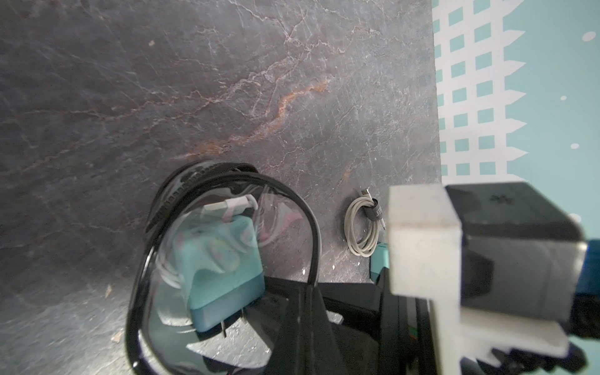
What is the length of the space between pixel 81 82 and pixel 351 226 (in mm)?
245

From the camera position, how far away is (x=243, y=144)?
167 mm

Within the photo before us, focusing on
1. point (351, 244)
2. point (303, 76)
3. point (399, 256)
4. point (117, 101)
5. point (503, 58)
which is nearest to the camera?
point (399, 256)

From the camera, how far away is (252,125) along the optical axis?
0.566ft

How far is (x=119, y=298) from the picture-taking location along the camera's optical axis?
0.115m

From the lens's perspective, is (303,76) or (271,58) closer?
(271,58)

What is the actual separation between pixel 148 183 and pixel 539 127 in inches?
27.39

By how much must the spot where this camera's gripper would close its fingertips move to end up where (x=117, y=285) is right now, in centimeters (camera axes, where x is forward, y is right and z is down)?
(1.9, -10.2, 0.3)

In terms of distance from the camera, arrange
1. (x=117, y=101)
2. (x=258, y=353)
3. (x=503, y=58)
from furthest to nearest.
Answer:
(x=503, y=58), (x=258, y=353), (x=117, y=101)

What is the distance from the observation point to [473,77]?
1.704 feet

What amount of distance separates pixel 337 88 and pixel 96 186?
23.4 cm

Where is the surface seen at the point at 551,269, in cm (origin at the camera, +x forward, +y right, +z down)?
(4.9, 5.8, 1.9)

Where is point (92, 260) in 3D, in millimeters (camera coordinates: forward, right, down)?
(108, -109, 38)

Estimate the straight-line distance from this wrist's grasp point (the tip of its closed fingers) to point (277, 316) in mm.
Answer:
31

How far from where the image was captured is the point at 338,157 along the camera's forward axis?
0.820 feet

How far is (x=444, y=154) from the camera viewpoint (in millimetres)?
585

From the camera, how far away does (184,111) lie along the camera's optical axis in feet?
0.454

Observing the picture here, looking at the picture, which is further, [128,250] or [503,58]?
[503,58]

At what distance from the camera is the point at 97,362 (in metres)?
0.109

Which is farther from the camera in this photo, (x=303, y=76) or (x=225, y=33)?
(x=303, y=76)

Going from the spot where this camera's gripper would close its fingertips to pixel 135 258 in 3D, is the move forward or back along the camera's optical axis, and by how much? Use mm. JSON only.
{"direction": "forward", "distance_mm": 25}

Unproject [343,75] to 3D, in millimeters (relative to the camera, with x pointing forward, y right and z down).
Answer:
(260, 51, -124)

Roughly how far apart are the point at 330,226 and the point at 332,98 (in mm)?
138

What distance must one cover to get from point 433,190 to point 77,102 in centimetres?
16.7

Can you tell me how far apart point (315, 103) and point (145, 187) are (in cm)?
16.8

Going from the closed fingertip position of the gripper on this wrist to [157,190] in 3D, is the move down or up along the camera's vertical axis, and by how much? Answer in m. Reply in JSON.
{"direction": "up", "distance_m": 0.045}

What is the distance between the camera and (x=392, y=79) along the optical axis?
35.7 cm
